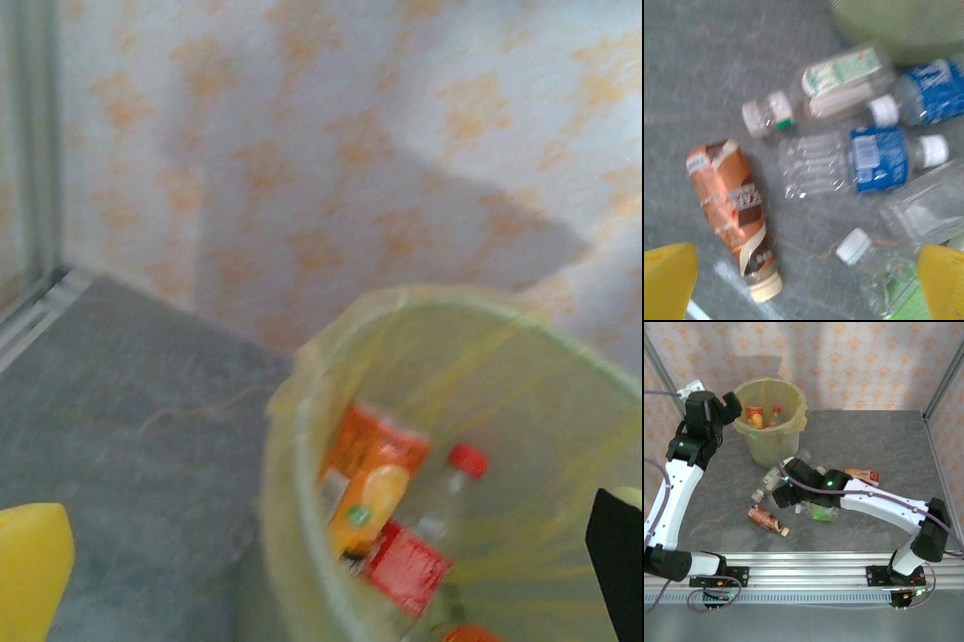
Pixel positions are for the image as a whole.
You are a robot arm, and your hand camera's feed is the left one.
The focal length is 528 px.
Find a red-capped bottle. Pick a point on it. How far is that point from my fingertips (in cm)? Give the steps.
Where the fingertips would meet: at (327, 517), depth ≈ 9.4 cm
Red-capped bottle: at (466, 463), depth ≈ 41.4 cm
Forward = object depth - fingertip depth = 41.4 - 9.4 = 32.0 cm
Right of the fingertips ≈ 11.3 cm
Down from the fingertips ≈ 7.7 cm
Straight-line distance = √(forward² + right² + down²) = √(32.0² + 11.3² + 7.7²) = 34.8 cm
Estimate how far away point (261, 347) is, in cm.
63.0
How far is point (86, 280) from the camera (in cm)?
62.0
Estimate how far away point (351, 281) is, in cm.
53.5
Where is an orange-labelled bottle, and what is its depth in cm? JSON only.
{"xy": [360, 498], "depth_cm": 34.5}
